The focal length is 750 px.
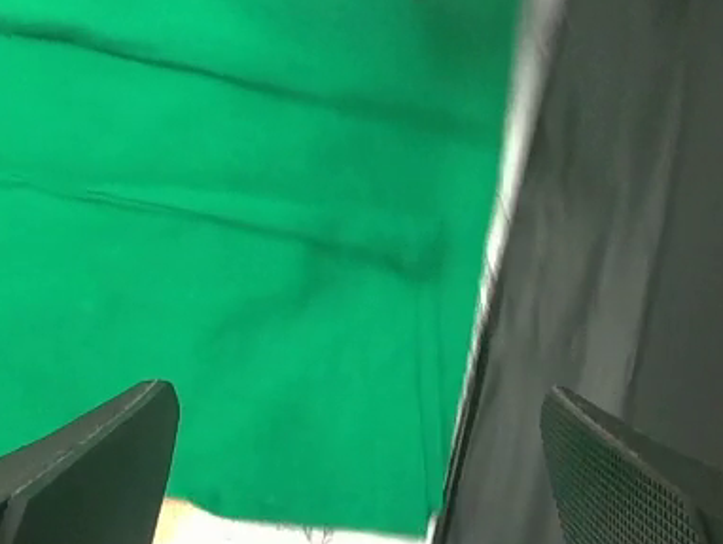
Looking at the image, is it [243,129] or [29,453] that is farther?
[243,129]

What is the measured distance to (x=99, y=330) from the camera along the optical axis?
0.282 m

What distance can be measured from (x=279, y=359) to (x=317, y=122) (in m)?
0.098

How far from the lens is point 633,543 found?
97mm

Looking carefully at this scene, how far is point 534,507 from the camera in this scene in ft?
0.974

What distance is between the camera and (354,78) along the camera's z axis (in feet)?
1.025

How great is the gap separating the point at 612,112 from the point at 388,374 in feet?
0.500

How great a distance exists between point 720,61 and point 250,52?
0.692 feet

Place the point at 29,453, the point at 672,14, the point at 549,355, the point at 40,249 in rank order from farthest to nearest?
1. the point at 672,14
2. the point at 549,355
3. the point at 40,249
4. the point at 29,453

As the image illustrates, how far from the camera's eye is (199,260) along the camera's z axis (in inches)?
11.47

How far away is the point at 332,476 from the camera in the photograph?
28.7 centimetres

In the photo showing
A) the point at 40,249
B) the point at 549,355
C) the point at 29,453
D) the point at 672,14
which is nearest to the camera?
the point at 29,453

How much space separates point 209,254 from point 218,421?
0.213ft

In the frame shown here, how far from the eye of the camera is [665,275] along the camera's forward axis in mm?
320

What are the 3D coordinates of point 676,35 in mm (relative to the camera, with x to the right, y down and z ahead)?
(143, -107, 340)

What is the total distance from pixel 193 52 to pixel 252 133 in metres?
0.041

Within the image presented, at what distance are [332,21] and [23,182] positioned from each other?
0.459 ft

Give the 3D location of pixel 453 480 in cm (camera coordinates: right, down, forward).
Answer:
(3.7, 8.3, 29.4)

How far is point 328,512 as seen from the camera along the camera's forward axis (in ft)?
0.934

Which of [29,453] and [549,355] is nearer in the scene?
[29,453]

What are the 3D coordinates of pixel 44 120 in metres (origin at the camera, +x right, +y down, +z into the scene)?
(-0.124, -0.059, 0.291)

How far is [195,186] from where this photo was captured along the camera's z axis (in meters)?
0.296
